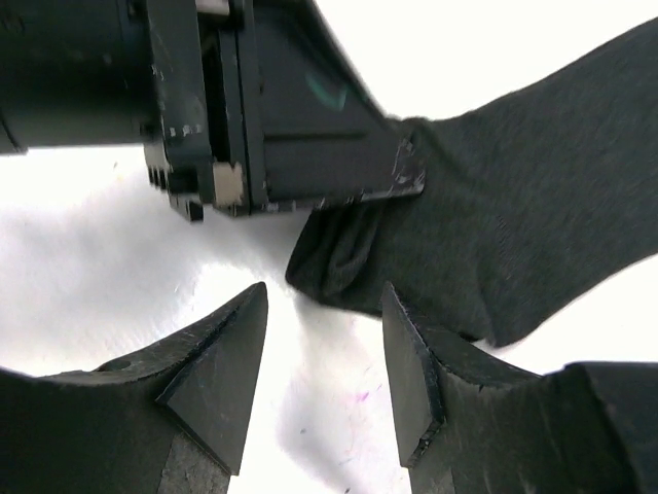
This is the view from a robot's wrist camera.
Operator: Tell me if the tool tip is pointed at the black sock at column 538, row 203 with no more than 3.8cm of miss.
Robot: No.
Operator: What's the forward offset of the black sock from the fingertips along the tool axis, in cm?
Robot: 4.1cm.
